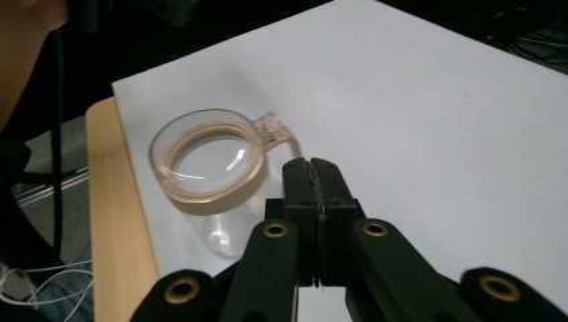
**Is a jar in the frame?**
Yes

